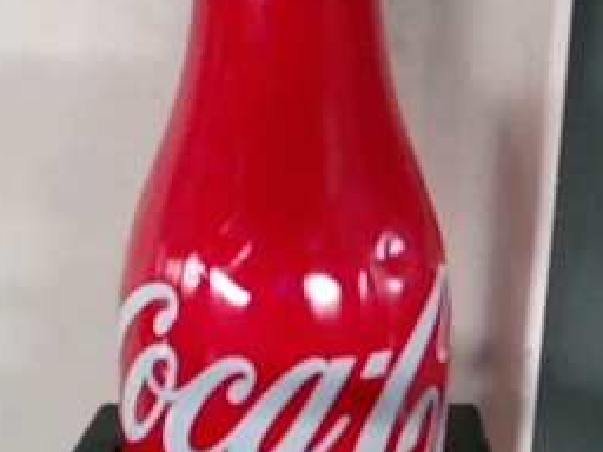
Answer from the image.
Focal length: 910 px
Question: Distance of the coke bottle @ (x=283, y=255) from the lens?
Answer: around 12.2 cm

